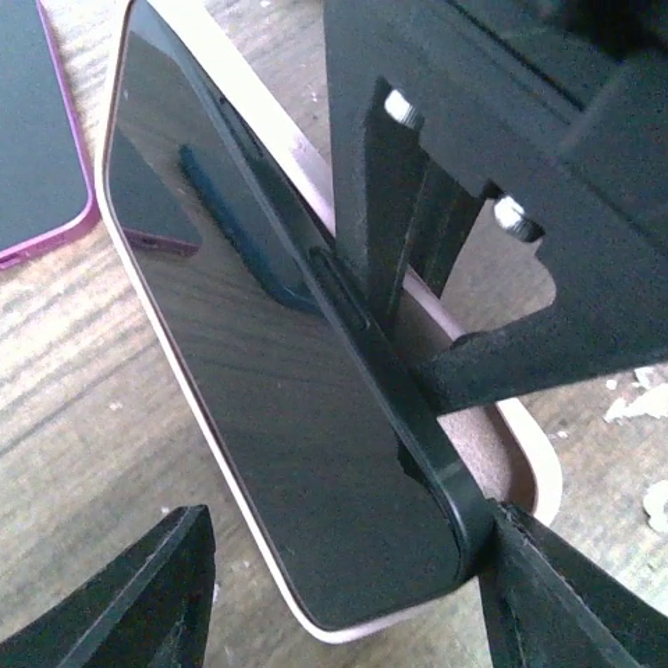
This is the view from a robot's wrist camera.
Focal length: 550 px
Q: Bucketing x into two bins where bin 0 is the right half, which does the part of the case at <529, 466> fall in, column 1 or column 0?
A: column 0
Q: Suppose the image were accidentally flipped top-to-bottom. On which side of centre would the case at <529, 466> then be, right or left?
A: right
